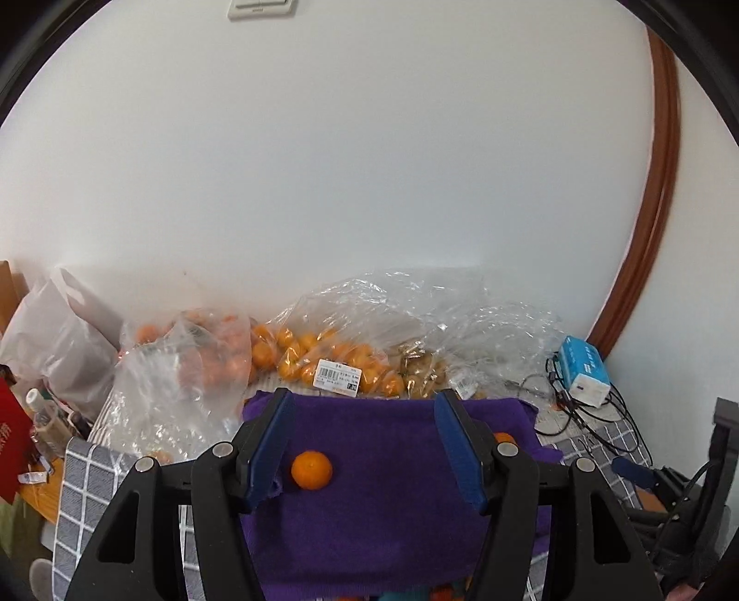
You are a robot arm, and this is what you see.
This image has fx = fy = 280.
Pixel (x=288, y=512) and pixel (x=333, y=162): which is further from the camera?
pixel (x=333, y=162)
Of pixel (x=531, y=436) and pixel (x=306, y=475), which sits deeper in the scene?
pixel (x=531, y=436)
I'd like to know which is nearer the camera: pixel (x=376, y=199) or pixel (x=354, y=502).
pixel (x=354, y=502)
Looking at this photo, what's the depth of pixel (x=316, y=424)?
11.8 inches
